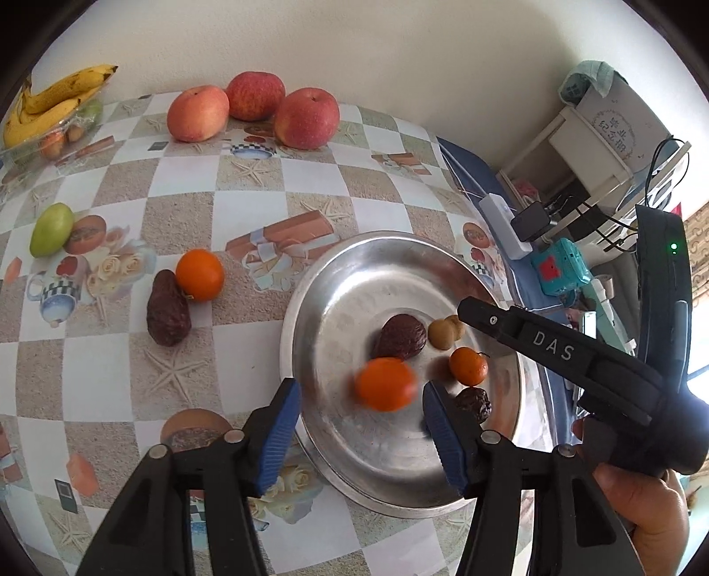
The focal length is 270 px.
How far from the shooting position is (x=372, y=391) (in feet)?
0.576

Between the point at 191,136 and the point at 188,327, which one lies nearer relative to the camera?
the point at 188,327

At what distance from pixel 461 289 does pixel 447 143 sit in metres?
0.400

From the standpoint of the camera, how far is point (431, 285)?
0.270 m

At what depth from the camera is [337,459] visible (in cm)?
15.9

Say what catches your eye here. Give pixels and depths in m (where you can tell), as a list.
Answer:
- desk (248, 213): 0.213 m
- steel bowl (310, 284): 0.180 m
- wrinkled dark fruit (401, 337): 0.201 m
- green fruit (51, 229)
- long dark fruit (167, 310): 0.137 m
- big orange (384, 383): 0.174 m

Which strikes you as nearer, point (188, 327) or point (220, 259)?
point (188, 327)

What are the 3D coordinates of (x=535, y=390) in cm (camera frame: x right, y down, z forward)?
(22.9, 10.1, 29.0)

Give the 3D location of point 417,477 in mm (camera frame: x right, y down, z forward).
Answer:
(46, 133, 186)

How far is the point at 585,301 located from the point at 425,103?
51.9 cm

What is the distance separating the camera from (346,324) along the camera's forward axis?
0.218 metres

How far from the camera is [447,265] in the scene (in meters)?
0.263

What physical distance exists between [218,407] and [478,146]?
0.688m

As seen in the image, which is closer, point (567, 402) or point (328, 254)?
point (328, 254)

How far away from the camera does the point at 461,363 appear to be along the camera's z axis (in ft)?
0.733

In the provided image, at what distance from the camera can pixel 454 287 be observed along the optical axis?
0.272 metres

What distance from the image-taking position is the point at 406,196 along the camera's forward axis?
0.303 metres

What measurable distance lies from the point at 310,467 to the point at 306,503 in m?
0.028
